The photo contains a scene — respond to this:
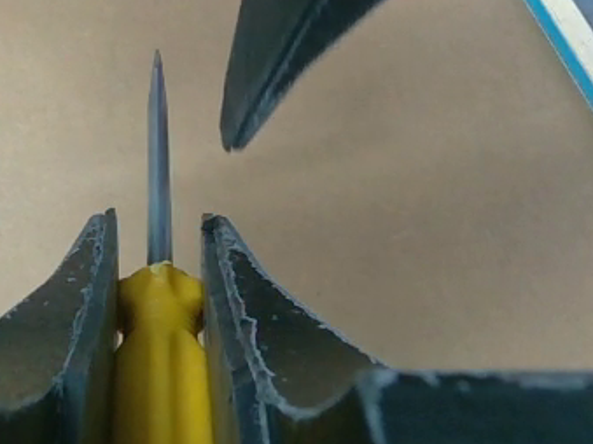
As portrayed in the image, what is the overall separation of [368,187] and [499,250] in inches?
2.34

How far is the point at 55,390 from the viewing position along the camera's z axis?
0.07 metres

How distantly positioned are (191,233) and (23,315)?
22.9 centimetres

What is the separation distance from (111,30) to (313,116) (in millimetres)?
103

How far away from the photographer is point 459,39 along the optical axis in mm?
361

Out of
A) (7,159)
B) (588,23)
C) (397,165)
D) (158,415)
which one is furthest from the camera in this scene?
(588,23)

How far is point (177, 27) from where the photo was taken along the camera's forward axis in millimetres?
346

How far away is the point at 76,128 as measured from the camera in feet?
1.07

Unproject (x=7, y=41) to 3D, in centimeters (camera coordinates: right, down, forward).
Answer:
(-13.5, -8.5, 33.4)

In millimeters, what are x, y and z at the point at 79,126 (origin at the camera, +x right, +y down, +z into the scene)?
(-97, -42, 325)

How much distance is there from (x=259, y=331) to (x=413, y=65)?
11.15 inches

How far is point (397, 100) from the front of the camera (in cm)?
34.8

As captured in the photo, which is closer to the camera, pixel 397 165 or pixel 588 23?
pixel 397 165

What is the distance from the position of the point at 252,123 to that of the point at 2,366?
4.99 inches

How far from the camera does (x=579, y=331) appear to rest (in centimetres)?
33.2

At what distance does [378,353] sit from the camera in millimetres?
317

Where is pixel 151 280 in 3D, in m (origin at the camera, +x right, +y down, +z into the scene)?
(-0.024, 0.009, 0.123)

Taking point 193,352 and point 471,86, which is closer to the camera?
point 193,352

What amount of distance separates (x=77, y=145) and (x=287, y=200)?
95mm

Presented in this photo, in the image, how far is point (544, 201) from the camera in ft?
1.13

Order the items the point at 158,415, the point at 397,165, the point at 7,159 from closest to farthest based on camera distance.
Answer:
the point at 158,415
the point at 7,159
the point at 397,165

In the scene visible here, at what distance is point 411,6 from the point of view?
0.36 meters

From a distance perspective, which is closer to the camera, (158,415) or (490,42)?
(158,415)
